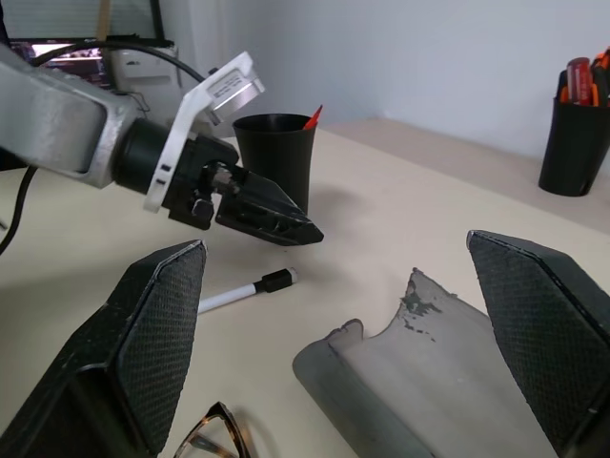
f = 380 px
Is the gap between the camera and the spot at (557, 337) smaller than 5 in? yes
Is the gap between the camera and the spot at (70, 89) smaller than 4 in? no
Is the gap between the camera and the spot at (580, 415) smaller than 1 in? no
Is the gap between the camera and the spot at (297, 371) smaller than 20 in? yes
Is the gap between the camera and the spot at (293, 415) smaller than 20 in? yes
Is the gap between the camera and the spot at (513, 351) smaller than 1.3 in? no
